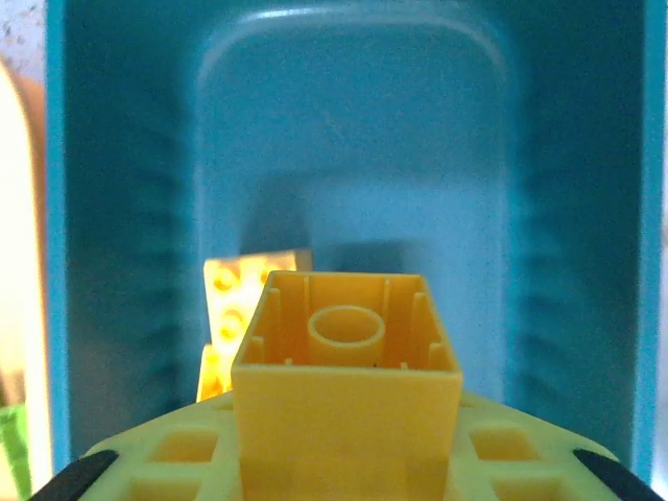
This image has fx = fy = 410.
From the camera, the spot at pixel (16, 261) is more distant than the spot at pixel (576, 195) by 0.050 m.
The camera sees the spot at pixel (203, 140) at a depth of 0.174 m.
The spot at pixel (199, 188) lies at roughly 0.174 m from the camera.
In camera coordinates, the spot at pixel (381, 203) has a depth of 0.170 m.
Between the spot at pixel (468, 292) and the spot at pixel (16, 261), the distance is 0.200 m.
